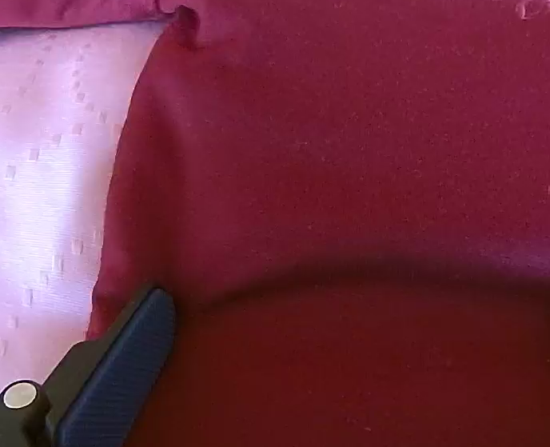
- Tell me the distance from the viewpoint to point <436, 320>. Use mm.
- 103 millimetres from the camera.
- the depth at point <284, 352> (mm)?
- Estimated at 104 millimetres.
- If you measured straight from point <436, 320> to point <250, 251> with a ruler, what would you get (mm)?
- Estimated: 44 millimetres.
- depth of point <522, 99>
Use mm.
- It's 123 millimetres away.
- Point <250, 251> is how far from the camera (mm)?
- The camera is 113 millimetres from point <250, 251>.
